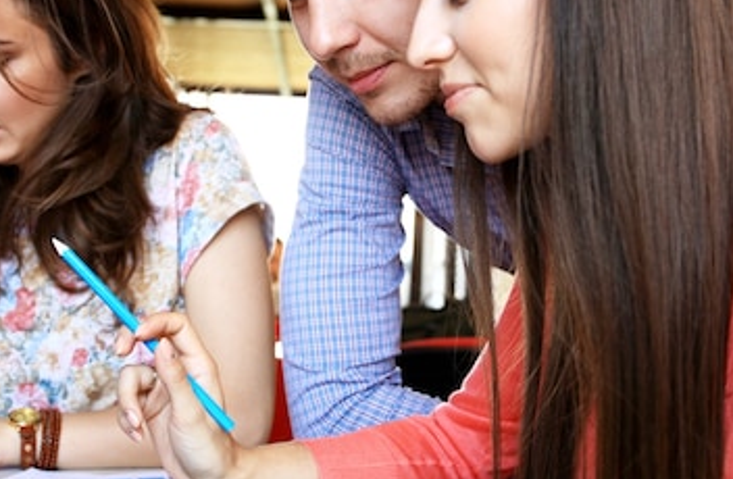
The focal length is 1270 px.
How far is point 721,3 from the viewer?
0.85 metres

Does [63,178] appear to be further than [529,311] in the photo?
Yes

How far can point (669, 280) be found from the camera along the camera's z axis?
0.81 metres

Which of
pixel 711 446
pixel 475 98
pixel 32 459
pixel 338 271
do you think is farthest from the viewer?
pixel 338 271

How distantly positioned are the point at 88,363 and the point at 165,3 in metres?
6.01

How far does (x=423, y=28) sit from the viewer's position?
38.6 inches

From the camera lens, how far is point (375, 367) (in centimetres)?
147

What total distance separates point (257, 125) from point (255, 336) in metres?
8.05

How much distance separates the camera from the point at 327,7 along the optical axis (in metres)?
1.40

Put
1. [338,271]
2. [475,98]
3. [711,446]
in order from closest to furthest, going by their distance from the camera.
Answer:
[711,446], [475,98], [338,271]

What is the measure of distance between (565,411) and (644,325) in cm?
16

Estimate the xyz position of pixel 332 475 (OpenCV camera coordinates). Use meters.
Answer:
(-0.03, 0.19, 1.01)

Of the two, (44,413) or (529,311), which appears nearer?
(529,311)

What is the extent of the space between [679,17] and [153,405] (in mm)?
503

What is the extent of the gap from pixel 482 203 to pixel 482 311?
0.10 m

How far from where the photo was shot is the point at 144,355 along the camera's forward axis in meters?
1.55

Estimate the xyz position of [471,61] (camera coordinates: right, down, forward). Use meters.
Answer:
(0.08, -0.13, 0.96)

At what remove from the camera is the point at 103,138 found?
162 cm

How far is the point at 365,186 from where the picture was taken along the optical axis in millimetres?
1565

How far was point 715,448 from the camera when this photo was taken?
807 millimetres

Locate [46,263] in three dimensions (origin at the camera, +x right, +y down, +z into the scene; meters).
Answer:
(-0.40, 0.03, 1.56)

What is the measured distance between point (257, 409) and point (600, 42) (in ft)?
2.63

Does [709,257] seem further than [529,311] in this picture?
No
